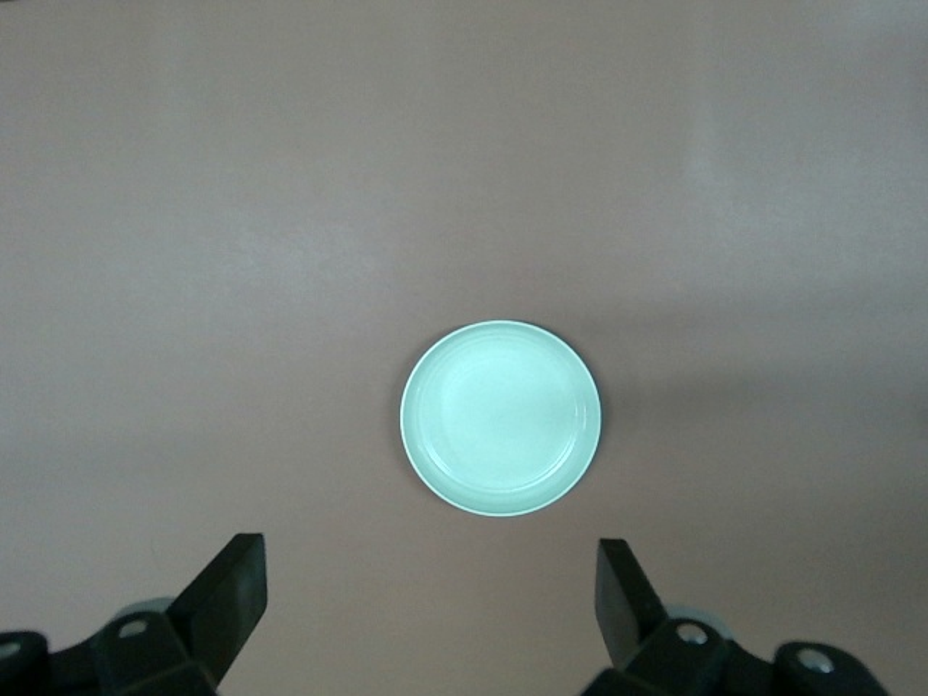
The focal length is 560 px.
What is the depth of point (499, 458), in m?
0.59
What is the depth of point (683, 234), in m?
0.57
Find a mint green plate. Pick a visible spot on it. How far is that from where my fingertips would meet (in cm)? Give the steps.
Where the fingertips would meet: at (433, 566), depth ≈ 16.4 cm
Mint green plate: at (500, 418), depth ≈ 58.6 cm
Forward = object depth − fingertip depth = 58.6 − 16.4 = 42.2 cm
Right of the fingertips ≈ 4.4 cm
Down from the fingertips ≈ 0.4 cm
Straight-line distance = √(forward² + right² + down²) = √(42.2² + 4.4² + 0.4²) = 42.4 cm
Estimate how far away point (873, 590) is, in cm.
61.1
